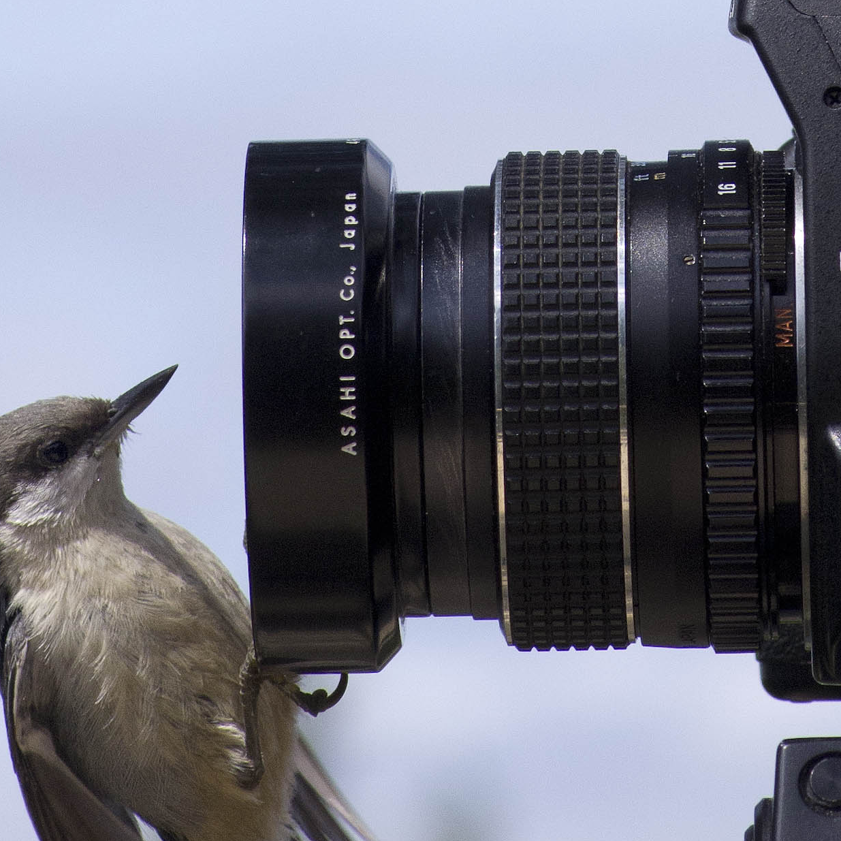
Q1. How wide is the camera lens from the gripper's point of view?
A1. 6.3 cm

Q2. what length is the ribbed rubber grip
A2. 6.3 cm

